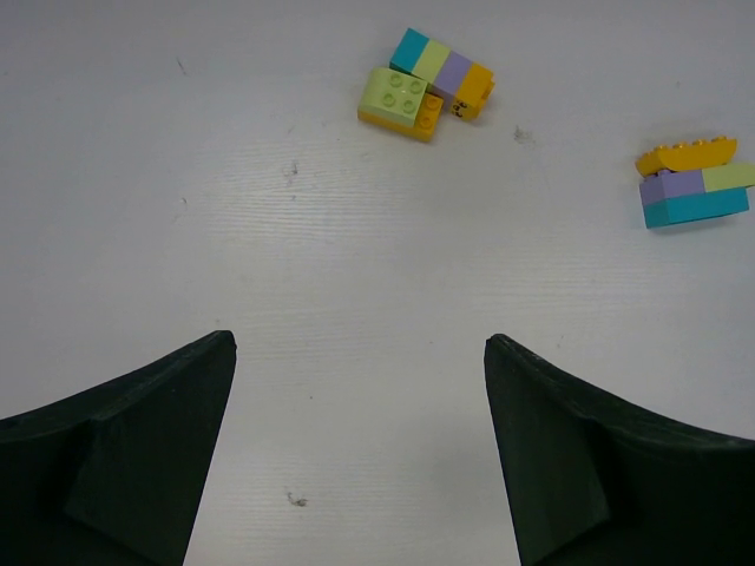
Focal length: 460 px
Input: If something is placed just left of the lime green brick located at 392,97 in the picture, is it on the side of the lime green brick located at 392,97 that faces the orange lego located at 703,153?
Options: no | yes
Output: no
Input: Would a person facing the camera need to reach to their left to get the orange lego located at 703,153?
Options: no | yes
Output: yes
Input: Measuring distance in pixels from the image's bottom edge, which of the lime green brick located at 392,97 or the cyan lego located at 722,203 is closer?
Options: the cyan lego | the lime green brick
Output: the cyan lego
Input: From the camera's view, to which side is the gripper displaced from the cyan lego located at 722,203, left or right?
Options: left | right
Output: left
Input: Taking image rows numbered from the bottom, is the row of the lime green brick located at 392,97 minus the row of the cyan lego located at 722,203 negative or positive?
Options: positive | negative
Output: positive
Input: If a robot wrongly reported which side of the lime green brick located at 392,97 the cyan lego located at 722,203 is on, what did it report, right or left?
Options: left | right
Output: left
